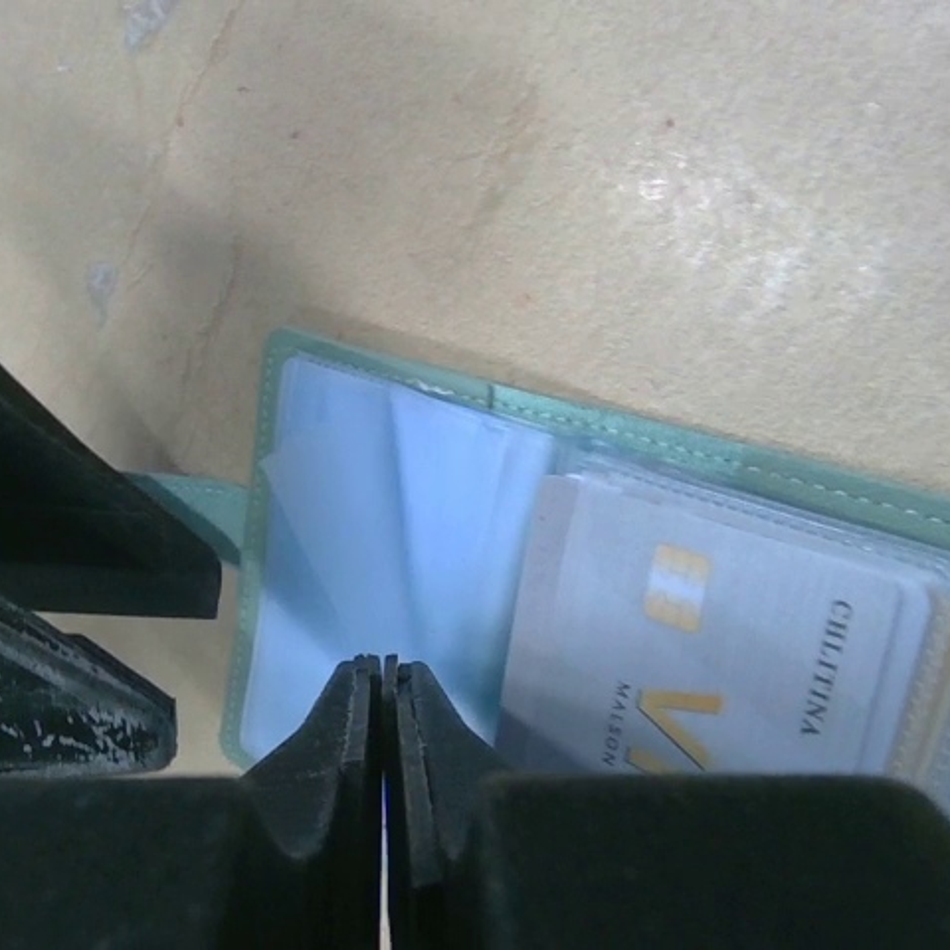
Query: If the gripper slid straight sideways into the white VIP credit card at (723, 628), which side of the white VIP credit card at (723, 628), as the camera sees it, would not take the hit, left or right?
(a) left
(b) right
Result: b
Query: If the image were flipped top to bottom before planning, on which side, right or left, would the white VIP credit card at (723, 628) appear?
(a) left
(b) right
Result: b
